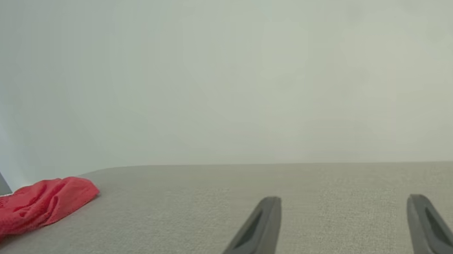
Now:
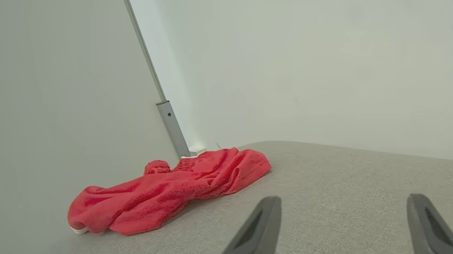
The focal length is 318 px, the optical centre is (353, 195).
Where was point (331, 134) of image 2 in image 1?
[180, 156]
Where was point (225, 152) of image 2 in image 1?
[44, 184]
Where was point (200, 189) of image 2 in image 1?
[11, 222]
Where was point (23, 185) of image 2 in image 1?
out of view
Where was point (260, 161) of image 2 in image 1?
[85, 187]
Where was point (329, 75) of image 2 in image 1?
[167, 98]
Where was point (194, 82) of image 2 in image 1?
[10, 115]
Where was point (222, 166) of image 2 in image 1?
[40, 198]
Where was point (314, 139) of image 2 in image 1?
[164, 164]
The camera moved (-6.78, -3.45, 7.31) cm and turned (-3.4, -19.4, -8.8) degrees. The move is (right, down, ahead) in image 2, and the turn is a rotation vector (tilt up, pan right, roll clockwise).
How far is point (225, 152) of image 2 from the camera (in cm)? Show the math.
Match in image 1: (44, 184)
Lens distortion: too large to triangulate
Estimated depth ≈ 49.0 cm
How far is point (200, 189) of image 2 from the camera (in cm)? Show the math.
Match in image 1: (11, 222)
Lens distortion: too large to triangulate
Estimated depth ≈ 38.3 cm
